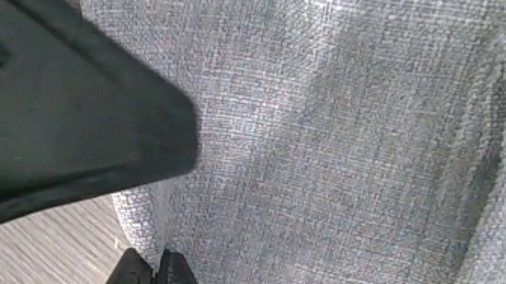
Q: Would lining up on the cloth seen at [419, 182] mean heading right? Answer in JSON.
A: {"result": true}
